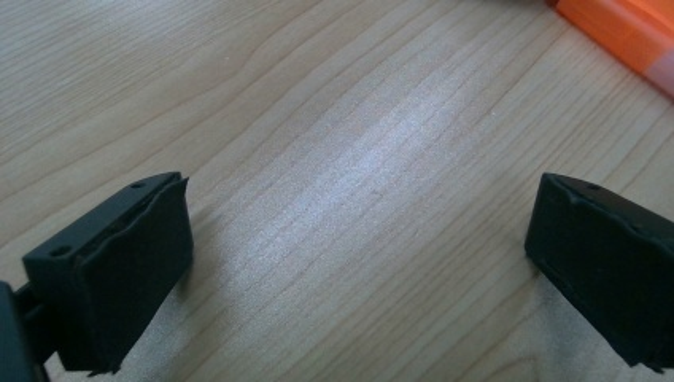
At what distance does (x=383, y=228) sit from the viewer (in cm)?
9.8

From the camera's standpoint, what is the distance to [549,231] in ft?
0.258

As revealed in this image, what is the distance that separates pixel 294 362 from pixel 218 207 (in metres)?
0.047

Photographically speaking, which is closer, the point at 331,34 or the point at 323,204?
the point at 323,204

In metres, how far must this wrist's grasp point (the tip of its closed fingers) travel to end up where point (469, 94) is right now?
0.053

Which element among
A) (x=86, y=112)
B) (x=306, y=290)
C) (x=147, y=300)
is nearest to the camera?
(x=147, y=300)

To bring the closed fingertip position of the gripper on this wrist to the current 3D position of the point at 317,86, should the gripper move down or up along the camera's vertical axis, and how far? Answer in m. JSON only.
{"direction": "up", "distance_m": 0.042}

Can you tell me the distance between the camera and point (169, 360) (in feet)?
0.275

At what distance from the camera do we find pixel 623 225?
2.45 inches

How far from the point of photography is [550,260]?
79 mm

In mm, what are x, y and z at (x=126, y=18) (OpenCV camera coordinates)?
(-79, -65, 128)

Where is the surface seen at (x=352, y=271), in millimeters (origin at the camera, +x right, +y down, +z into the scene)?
(5, 22, 93)

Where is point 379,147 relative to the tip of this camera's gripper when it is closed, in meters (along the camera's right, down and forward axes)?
(0.003, -0.020, -0.004)

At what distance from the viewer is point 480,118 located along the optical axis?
113 millimetres

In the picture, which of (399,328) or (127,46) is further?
(127,46)

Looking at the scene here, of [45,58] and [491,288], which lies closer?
[491,288]

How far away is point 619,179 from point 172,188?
4.98 inches

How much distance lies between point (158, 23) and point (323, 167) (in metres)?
0.087

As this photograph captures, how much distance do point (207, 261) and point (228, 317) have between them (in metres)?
0.016

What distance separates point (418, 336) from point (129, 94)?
0.117 m

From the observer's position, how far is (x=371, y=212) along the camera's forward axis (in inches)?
3.92

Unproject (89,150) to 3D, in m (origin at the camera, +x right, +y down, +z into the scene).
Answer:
(-0.076, -0.012, 0.106)

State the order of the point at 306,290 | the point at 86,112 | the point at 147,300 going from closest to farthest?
the point at 147,300 < the point at 306,290 < the point at 86,112

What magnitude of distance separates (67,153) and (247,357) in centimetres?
8.3

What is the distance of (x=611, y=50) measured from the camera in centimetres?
12.4

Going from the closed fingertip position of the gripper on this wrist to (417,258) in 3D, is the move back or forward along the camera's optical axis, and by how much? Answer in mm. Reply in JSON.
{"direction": "back", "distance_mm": 18}

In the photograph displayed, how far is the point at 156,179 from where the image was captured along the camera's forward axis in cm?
7.6
